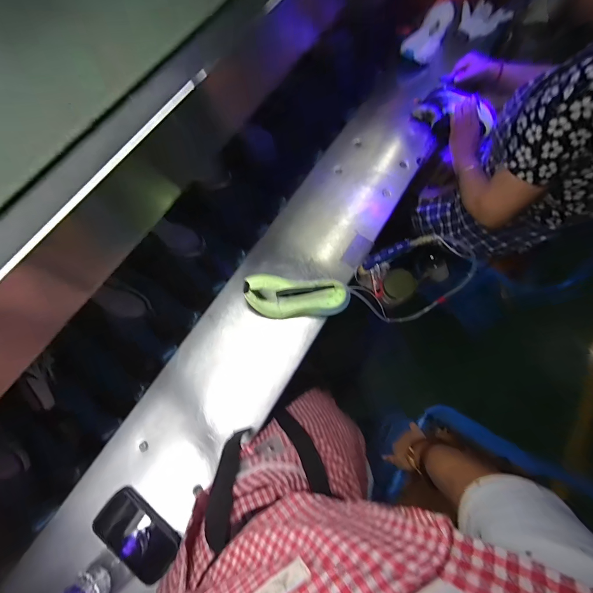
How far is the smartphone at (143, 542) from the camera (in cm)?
53.3
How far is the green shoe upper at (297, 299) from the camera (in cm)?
64.5
